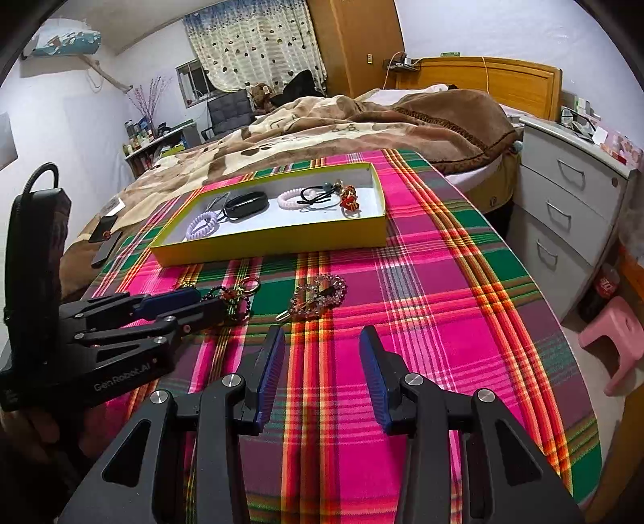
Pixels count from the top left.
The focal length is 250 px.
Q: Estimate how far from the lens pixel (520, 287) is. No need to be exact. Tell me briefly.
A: Relative to the camera, pixel (520, 287) sits at a depth of 6 inches.
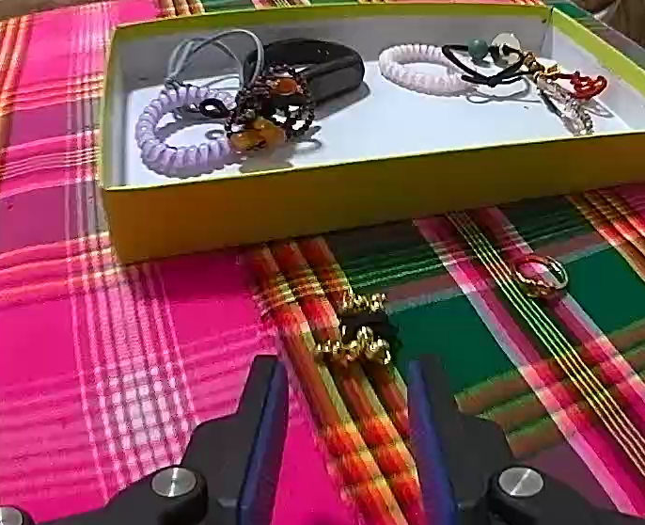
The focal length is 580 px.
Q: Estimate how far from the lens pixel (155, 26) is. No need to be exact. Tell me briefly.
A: Relative to the camera, pixel (155, 26) sits at a depth of 11 inches.
